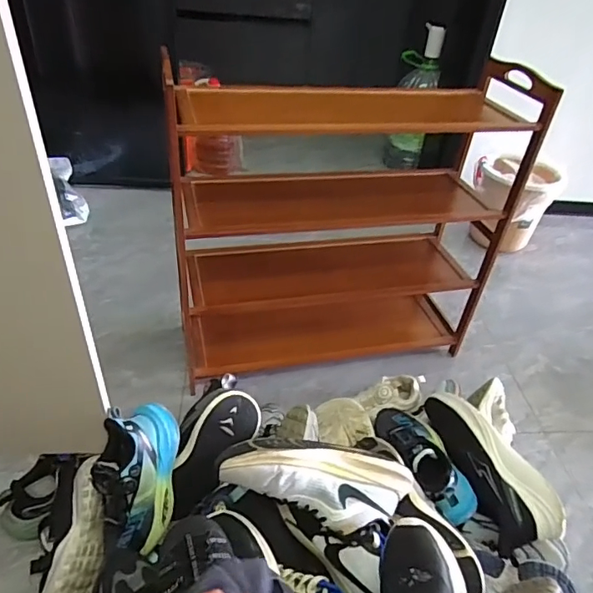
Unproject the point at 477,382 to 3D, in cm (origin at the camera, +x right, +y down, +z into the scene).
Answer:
(44.0, 21.0, 118.8)

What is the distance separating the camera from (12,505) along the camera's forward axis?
2.561 feet

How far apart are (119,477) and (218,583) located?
0.38 metres

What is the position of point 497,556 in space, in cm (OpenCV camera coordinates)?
(30.1, 39.0, 73.1)

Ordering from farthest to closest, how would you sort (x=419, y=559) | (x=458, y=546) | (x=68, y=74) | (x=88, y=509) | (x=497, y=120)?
1. (x=68, y=74)
2. (x=497, y=120)
3. (x=88, y=509)
4. (x=458, y=546)
5. (x=419, y=559)

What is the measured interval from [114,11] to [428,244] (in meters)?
1.95

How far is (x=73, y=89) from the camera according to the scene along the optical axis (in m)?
2.37

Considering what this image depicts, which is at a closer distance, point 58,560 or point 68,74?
point 58,560

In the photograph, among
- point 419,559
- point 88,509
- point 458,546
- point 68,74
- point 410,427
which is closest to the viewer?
point 419,559

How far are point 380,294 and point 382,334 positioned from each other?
0.10m

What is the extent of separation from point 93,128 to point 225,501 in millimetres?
2255

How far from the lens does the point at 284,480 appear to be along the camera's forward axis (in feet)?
2.11

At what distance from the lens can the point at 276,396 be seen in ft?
3.56

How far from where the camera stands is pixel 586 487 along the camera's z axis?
0.96m

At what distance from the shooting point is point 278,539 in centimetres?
69.8

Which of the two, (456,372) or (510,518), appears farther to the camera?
(456,372)

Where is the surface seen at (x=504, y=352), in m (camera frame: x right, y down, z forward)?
(0.516, 0.138, 1.209)

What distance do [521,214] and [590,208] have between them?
676 millimetres

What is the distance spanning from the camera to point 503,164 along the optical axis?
1564 mm

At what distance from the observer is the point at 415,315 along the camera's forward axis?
1.25 metres

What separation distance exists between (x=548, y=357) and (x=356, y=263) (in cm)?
54.6

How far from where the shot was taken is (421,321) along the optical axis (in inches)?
48.90

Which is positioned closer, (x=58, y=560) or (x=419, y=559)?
(x=419, y=559)
